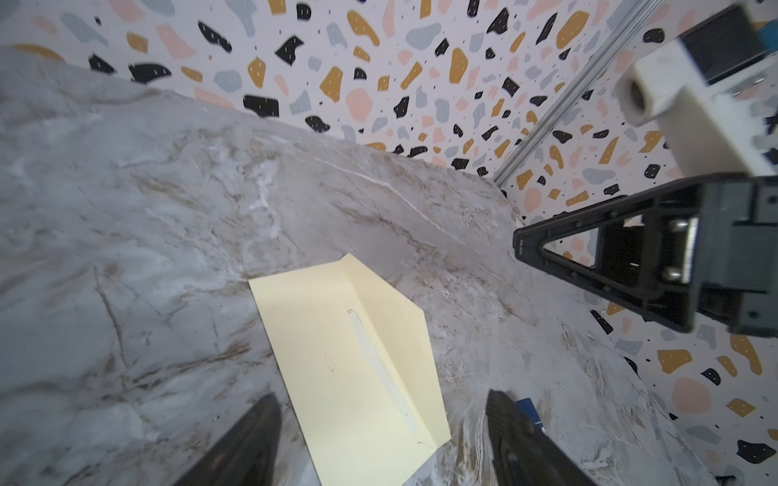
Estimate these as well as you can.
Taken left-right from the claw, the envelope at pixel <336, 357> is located 1.8 in left.
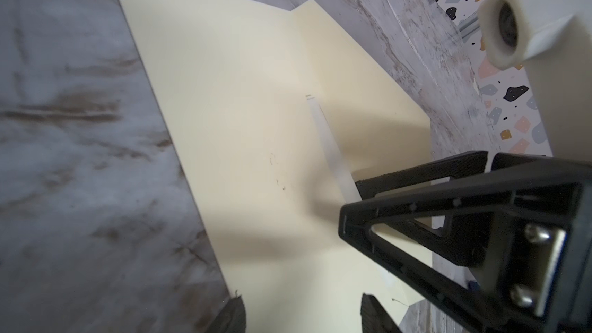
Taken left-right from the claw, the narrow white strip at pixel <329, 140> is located 0.8 in right.
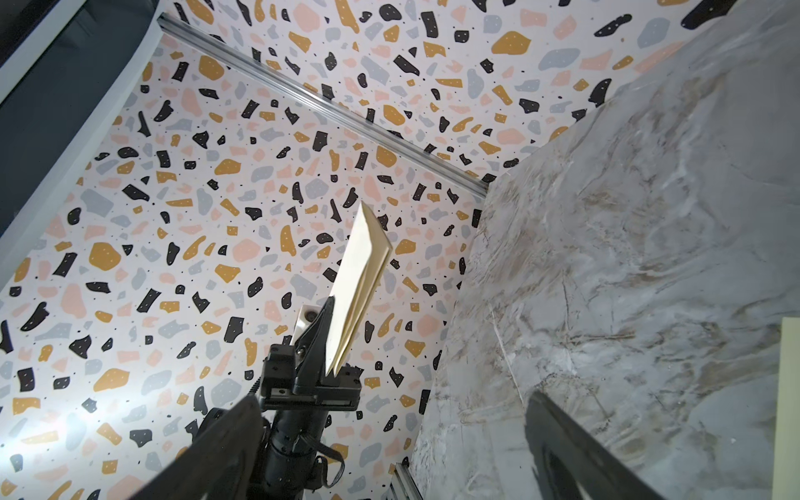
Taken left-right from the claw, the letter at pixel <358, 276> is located 1.0 in left.
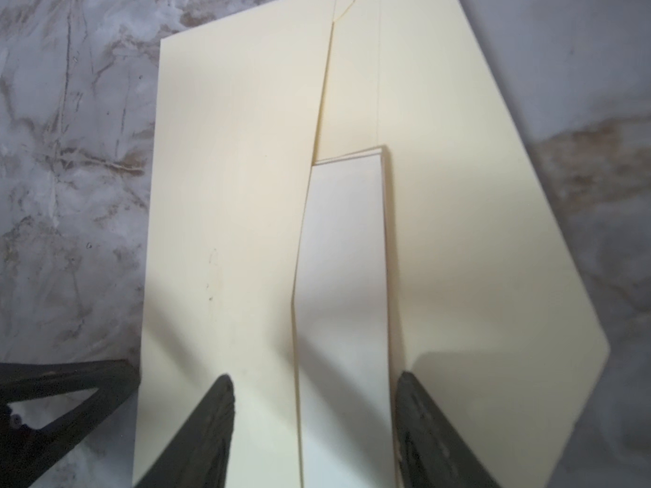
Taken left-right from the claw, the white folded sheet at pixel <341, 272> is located 0.4 in right.
